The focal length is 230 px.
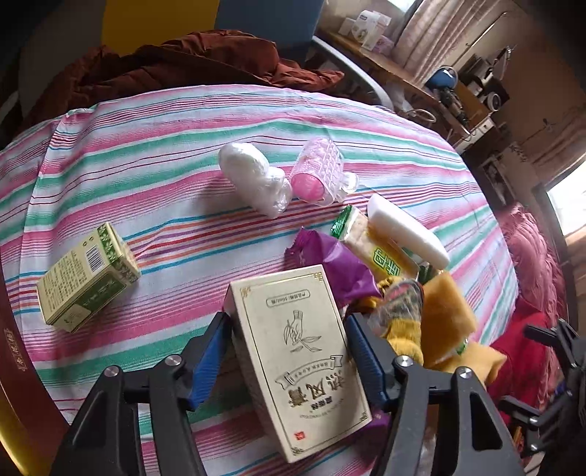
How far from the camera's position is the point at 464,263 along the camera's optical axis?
263 mm

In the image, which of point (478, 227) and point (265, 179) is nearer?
point (265, 179)

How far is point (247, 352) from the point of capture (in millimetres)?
90

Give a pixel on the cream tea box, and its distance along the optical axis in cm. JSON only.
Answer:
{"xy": [299, 360], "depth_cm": 9.2}

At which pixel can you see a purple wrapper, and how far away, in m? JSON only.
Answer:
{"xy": [329, 264], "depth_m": 0.129}

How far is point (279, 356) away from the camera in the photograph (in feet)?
0.29

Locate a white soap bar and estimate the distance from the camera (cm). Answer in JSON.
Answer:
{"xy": [407, 234], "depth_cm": 19.0}

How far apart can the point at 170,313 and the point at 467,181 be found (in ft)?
2.10

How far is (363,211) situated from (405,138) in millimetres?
263

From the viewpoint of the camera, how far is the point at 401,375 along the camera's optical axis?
0.07 m

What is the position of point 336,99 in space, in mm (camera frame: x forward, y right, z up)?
(309, 82, 264)

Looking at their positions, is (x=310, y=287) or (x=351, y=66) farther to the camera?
(x=351, y=66)

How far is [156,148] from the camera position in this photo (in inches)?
6.50

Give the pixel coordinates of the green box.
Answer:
[87,275]

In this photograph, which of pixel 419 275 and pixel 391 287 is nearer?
pixel 391 287

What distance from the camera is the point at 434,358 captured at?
136mm

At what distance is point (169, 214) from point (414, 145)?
0.42 m

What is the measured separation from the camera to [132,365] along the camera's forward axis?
104 mm

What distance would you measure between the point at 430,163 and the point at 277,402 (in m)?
0.45

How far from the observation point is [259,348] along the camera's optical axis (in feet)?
0.29

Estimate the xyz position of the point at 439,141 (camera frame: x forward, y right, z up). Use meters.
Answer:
(0.439, 0.397, 0.298)
